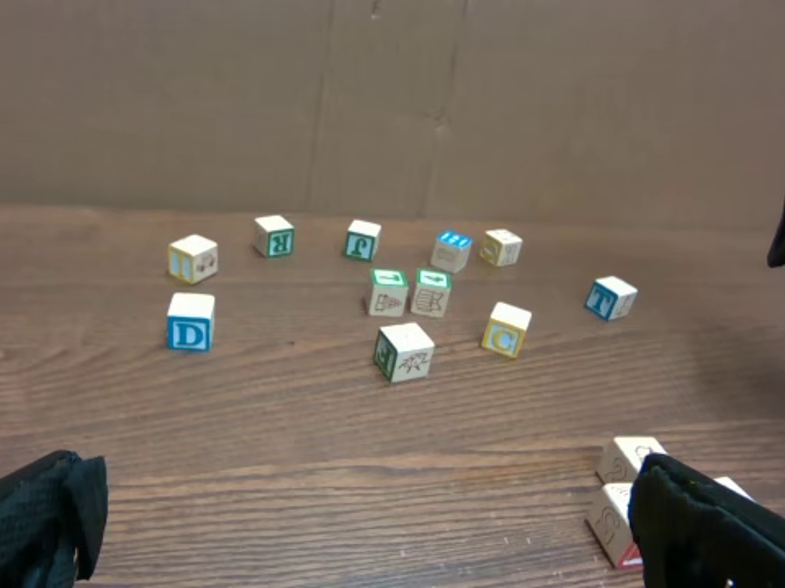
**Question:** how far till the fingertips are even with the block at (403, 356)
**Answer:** 246 mm

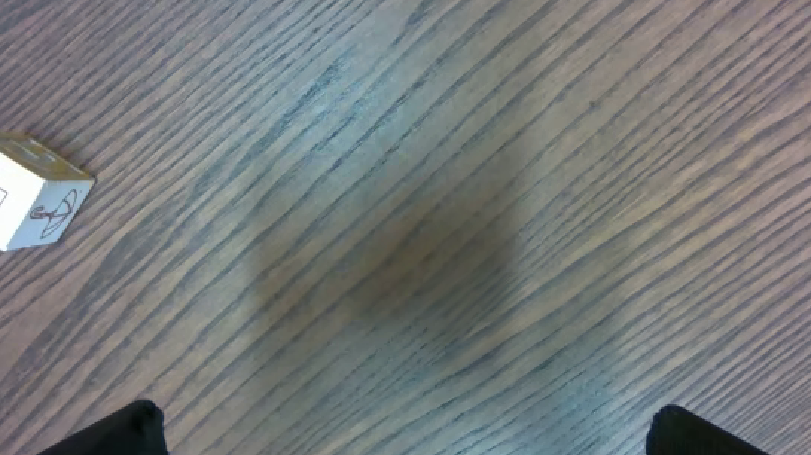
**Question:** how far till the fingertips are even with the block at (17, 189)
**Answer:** 81 mm

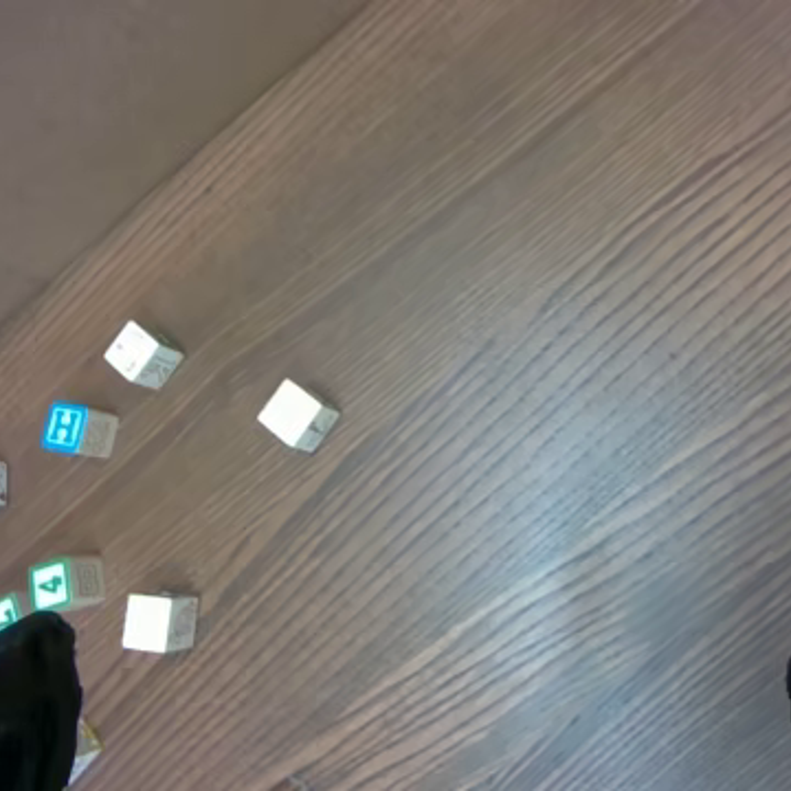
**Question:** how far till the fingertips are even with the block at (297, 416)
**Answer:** 304 mm

